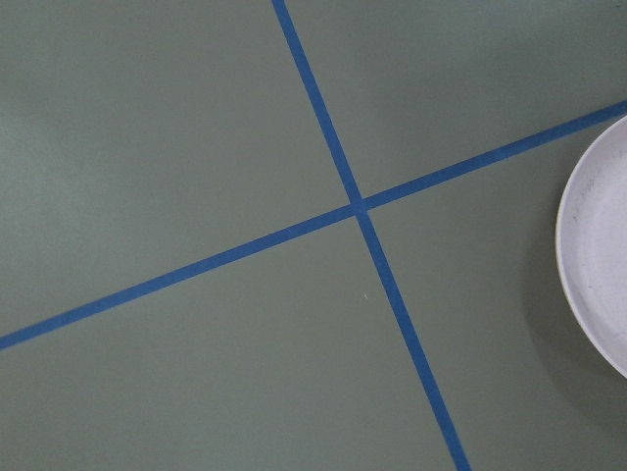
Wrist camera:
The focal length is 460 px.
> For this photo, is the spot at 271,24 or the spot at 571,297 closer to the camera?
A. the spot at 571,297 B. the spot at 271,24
A
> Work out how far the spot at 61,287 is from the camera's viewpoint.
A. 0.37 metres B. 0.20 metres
A
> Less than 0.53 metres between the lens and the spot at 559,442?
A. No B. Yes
B
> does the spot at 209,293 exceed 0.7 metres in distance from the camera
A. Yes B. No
B
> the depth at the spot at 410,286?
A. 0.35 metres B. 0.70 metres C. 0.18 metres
A
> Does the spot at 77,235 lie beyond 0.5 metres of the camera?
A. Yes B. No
B
